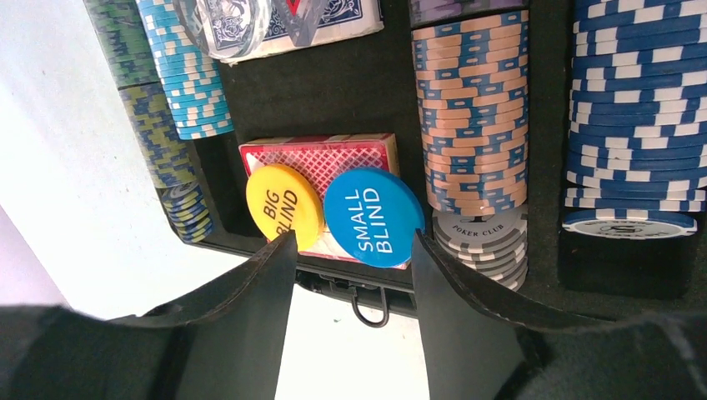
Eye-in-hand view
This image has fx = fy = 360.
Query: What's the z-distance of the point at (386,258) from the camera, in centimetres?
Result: Roughly 17 centimetres.
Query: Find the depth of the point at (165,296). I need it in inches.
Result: Estimated at 19 inches.
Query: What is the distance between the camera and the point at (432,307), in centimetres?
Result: Maybe 11 centimetres.
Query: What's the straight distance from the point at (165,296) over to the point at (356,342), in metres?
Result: Somewhere around 0.31 metres.
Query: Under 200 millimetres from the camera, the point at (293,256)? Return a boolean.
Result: true
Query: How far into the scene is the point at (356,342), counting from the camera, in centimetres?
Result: Roughly 31 centimetres.
